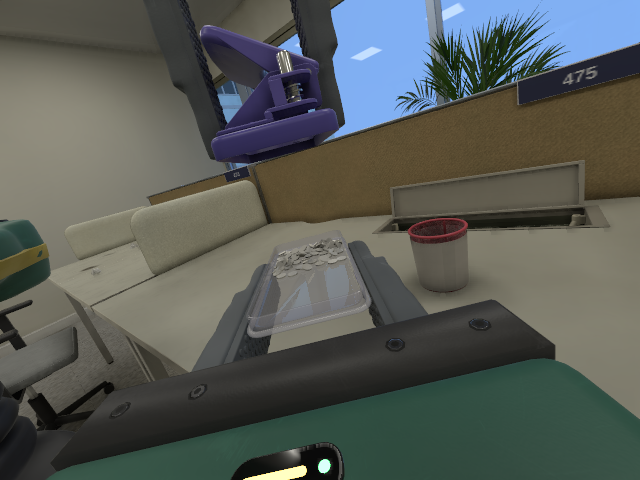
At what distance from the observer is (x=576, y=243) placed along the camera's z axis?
1.511 ft

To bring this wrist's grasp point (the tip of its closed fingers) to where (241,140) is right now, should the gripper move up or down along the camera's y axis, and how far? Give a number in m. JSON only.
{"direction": "up", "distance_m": 0.059}

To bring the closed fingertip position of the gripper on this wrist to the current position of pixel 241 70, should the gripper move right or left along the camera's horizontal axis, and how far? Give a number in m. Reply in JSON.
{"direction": "left", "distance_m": 0.037}

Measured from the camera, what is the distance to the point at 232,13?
305.9 centimetres

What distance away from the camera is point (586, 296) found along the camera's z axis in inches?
13.33

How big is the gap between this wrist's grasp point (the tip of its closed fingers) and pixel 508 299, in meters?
0.331

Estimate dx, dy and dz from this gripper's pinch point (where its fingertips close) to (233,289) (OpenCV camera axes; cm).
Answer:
(-20.8, 10.2, 46.8)

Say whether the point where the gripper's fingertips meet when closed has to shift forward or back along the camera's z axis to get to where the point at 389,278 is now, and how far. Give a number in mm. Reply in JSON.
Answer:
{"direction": "back", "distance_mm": 67}

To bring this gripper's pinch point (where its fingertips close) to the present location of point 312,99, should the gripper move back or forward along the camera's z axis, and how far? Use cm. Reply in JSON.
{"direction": "back", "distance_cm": 7.8}

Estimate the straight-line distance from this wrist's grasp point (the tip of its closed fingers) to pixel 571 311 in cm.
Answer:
34.5

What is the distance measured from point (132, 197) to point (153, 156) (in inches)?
24.11

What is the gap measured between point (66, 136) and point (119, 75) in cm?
99.3

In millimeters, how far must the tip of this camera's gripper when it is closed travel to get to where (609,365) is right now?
301

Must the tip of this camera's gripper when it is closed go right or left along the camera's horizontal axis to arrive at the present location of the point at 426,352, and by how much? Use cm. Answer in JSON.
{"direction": "right", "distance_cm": 2.9}

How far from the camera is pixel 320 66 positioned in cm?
13.4

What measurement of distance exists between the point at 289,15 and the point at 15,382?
3389mm

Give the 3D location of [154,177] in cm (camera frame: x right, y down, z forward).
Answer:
(-217.0, -81.9, 348.0)

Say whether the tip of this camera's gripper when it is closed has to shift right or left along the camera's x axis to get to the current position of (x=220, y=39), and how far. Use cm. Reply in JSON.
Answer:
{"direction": "left", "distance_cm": 3.7}

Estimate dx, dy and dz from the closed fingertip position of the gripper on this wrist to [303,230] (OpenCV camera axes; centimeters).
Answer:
(-6.0, -5.7, 85.0)

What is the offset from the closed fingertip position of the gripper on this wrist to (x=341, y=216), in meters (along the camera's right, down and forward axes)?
(0.091, -0.115, 0.887)
